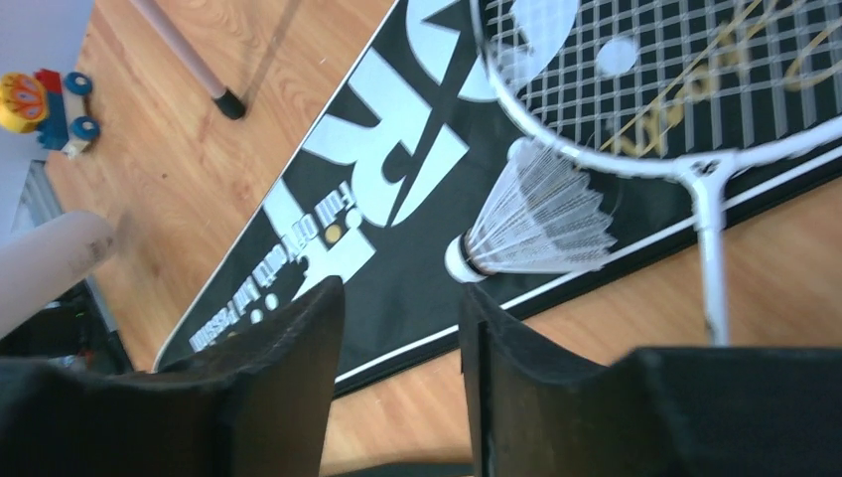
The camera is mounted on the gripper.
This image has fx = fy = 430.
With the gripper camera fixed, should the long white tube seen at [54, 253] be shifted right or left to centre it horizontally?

Right

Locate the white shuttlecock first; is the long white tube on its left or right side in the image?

Left

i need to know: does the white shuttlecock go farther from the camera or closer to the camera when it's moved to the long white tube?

Farther

